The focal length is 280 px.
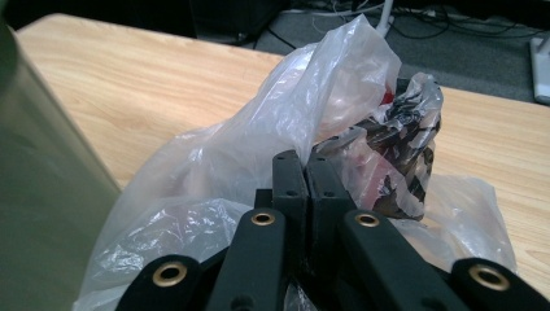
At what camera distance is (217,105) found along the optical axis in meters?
0.328

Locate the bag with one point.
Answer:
(260, 141)

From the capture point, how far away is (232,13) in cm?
144.6

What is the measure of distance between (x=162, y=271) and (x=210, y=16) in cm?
165.4

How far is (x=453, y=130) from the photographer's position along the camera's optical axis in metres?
0.279

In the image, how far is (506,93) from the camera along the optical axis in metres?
1.174

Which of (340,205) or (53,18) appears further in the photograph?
(53,18)

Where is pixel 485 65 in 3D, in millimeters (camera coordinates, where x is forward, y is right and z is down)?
(1304, 990, -426)

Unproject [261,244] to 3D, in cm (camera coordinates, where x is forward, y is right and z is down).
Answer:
(6.2, -0.3, 1.9)

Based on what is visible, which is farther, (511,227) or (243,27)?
(243,27)

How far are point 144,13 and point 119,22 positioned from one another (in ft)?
0.448

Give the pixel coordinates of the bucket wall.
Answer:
[44,175]

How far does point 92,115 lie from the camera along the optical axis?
1.100ft

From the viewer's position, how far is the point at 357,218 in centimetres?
7.2

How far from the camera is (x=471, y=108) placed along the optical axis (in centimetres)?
29.6

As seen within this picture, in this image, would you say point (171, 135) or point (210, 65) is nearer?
point (171, 135)

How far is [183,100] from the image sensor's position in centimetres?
33.9

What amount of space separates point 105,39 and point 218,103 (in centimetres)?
27.0

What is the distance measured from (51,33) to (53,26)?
0.085 ft
